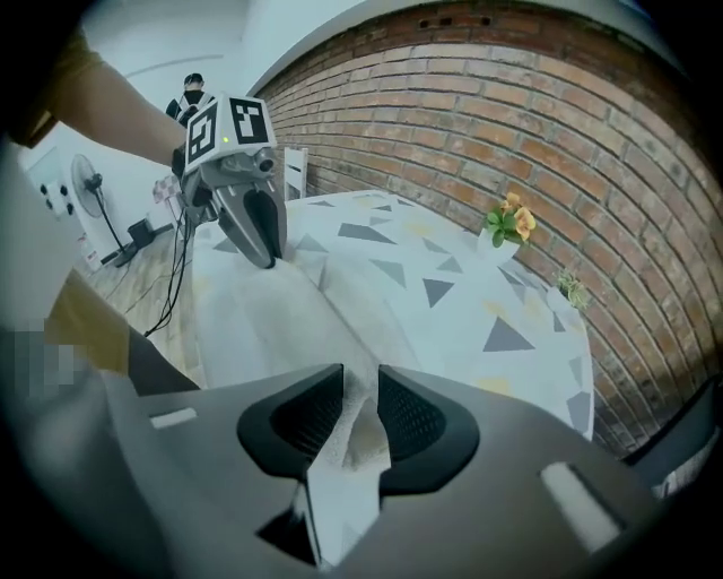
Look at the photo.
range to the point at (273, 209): 19.8 centimetres
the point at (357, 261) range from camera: 26.3 centimetres
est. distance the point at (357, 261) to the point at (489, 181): 41.0 centimetres
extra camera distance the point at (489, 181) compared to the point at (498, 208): 6.9 centimetres
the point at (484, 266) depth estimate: 31.6 centimetres
